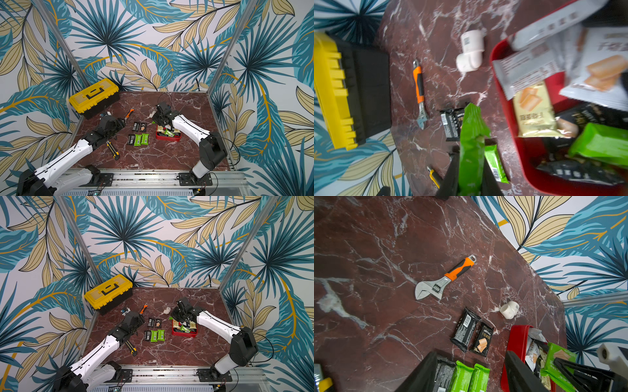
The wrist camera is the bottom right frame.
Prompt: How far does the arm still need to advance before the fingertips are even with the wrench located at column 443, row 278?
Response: 18.5cm

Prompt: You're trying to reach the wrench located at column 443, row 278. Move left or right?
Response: left

